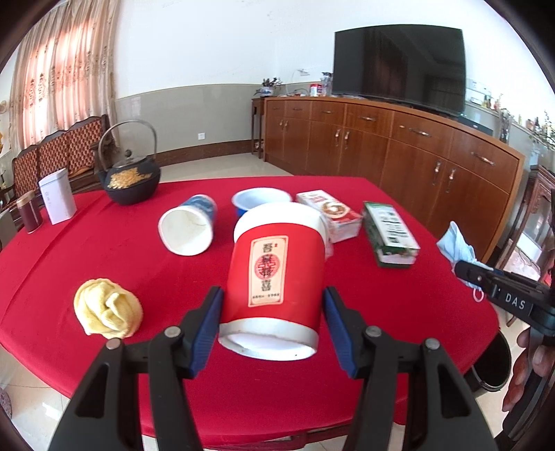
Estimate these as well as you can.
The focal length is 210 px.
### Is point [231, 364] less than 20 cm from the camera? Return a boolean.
True

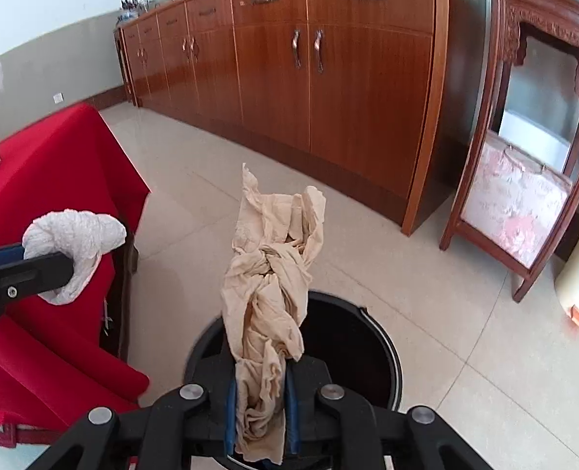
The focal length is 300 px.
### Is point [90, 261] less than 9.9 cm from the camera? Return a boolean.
False

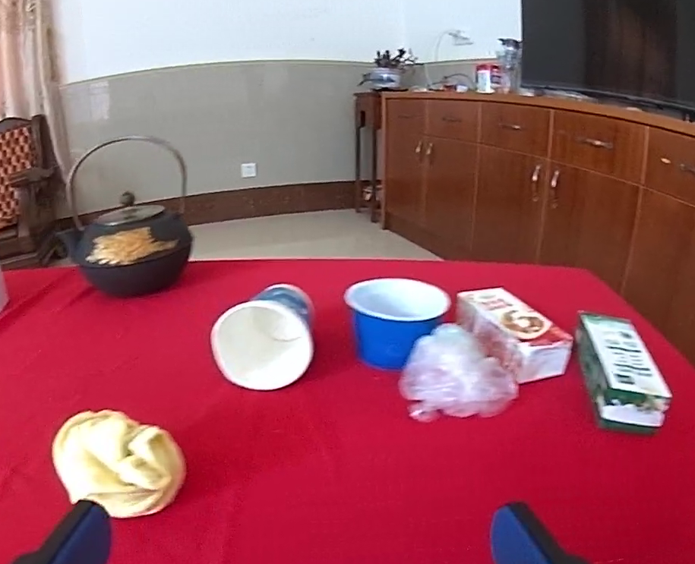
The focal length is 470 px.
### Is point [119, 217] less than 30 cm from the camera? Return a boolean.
False

